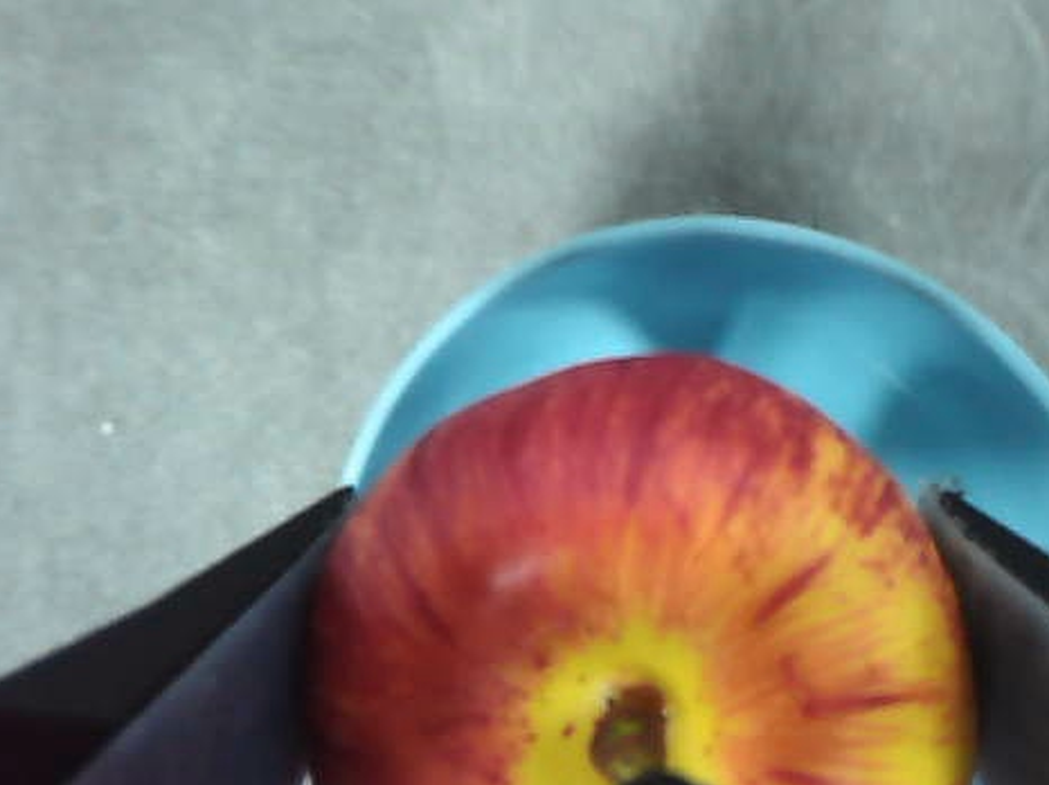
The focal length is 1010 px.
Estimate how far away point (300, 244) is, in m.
0.220
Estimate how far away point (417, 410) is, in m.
0.162
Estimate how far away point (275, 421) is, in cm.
22.5
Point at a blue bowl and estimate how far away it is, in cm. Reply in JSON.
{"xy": [807, 309], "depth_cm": 17.5}
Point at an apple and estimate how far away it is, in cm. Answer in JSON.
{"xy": [638, 567], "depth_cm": 9.1}
